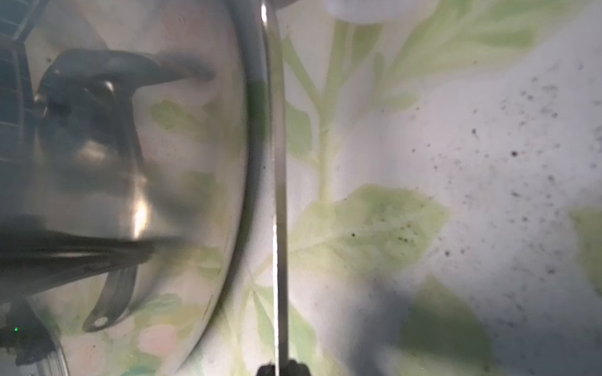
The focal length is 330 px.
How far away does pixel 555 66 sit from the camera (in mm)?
81

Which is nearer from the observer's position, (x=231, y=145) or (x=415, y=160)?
(x=415, y=160)

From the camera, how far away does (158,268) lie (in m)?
0.105

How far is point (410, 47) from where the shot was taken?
102mm

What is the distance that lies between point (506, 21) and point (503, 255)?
0.054 m

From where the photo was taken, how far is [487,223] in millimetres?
86

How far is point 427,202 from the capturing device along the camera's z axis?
95 mm

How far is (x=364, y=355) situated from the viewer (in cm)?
10.2

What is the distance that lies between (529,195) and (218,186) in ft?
0.299

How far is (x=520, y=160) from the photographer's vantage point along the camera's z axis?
0.083 metres

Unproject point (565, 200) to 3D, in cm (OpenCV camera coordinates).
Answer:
(5.7, 0.2, 7.7)

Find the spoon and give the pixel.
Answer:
(278,216)

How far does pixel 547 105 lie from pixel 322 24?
74 mm

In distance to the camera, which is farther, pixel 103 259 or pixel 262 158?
pixel 262 158

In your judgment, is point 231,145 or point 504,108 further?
point 231,145

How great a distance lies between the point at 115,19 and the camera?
0.095 meters

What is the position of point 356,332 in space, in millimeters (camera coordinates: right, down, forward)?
(16, 42, 104)
